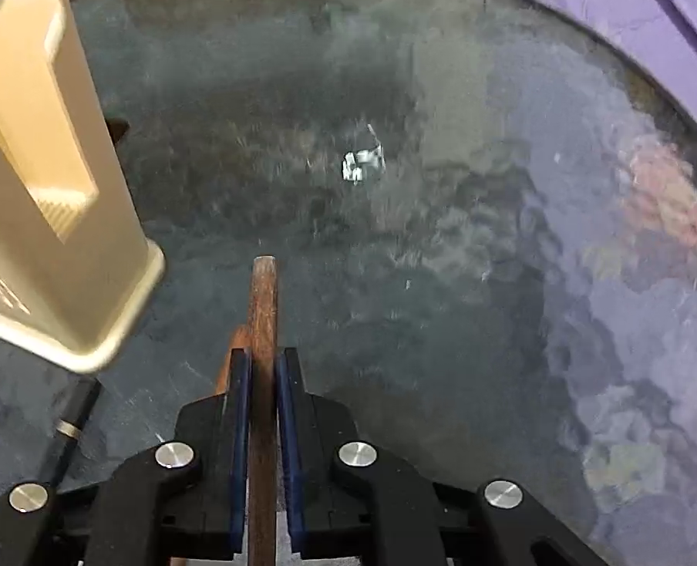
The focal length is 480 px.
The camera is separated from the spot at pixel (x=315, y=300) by 18 cm.
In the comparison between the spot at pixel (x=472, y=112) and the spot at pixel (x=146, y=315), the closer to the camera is the spot at pixel (x=146, y=315).
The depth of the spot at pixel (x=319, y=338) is 17 cm.
